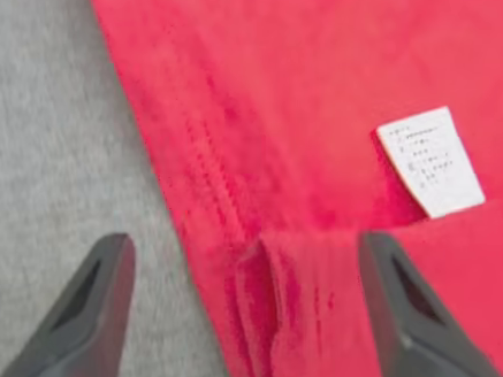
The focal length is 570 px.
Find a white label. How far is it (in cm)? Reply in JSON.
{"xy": [423, 140], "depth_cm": 17.0}
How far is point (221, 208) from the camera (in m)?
0.15
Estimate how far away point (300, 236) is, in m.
0.14
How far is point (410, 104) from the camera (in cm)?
17.3
